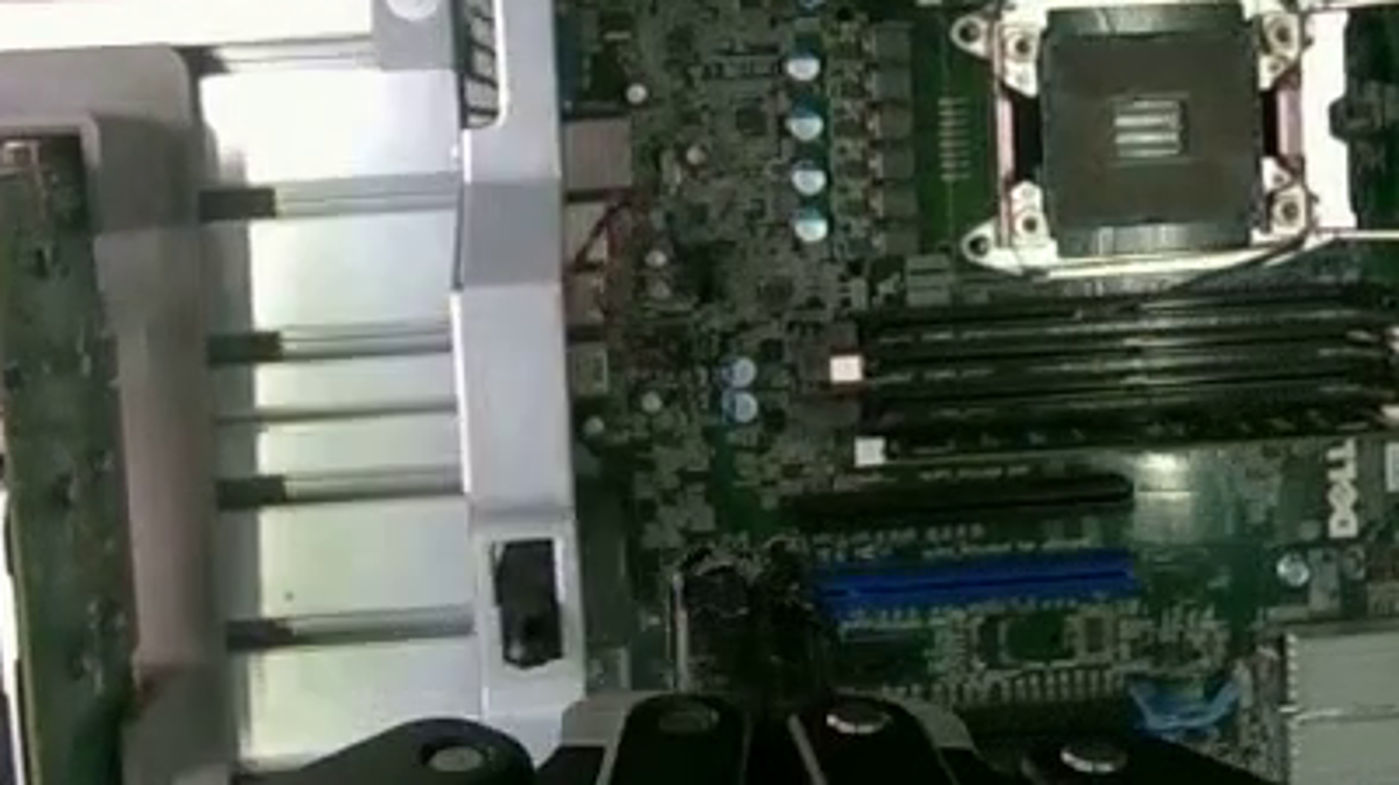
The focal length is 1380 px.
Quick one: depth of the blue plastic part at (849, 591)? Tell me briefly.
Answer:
From the lens, the blue plastic part at (849, 591) is about 14.3 in away.
